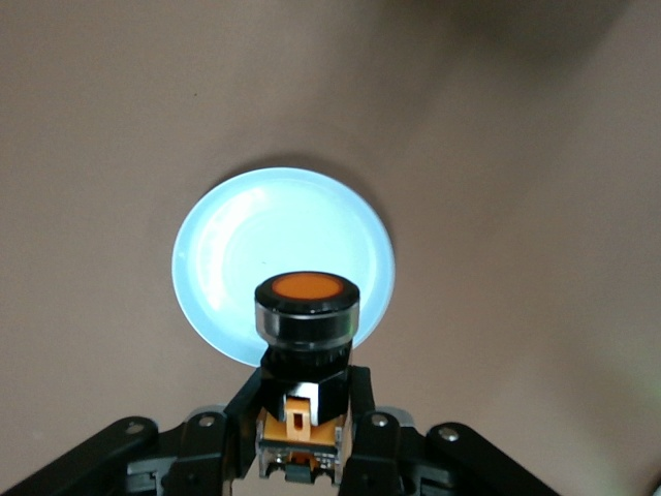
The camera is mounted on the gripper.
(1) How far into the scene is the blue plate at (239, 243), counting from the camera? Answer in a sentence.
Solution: From the lens, the blue plate at (239, 243) is about 33.5 cm away.
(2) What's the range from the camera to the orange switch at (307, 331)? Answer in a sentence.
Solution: The orange switch at (307, 331) lies at roughly 12.2 cm from the camera.
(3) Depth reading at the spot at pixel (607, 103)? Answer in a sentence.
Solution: The spot at pixel (607, 103) is at a depth of 32.8 cm.
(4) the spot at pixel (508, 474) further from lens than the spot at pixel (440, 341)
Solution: no
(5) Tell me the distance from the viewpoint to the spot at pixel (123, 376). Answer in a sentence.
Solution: Measured from the camera, the spot at pixel (123, 376) is 37.8 cm away.
